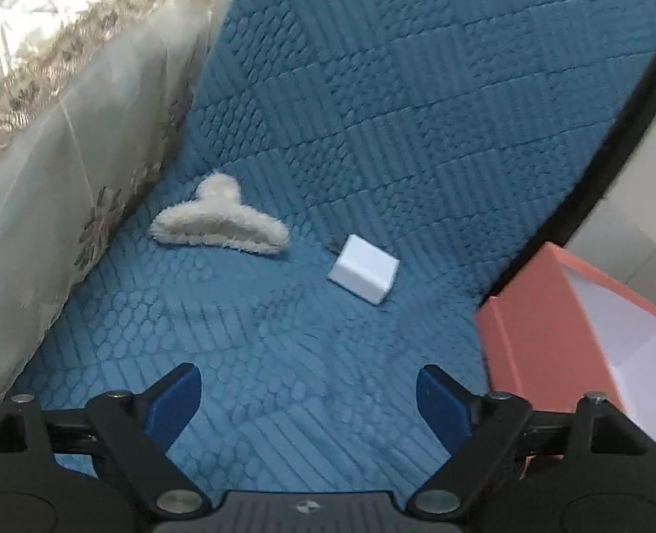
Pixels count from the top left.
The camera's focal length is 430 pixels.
Prompt: how far away is the blue quilted chair seat at 288,371 from the camera in this shot
I need it in metres.
Response: 0.30 m.

Prompt: Give me the direct distance from the spot at pixel 131,321 to the pink box at 596,353. I need it in metres.
Response: 0.34 m.

Prompt: I want to know how far the white charger cube at 363,276 is from the camera. I need it in metres.
Response: 0.38 m.

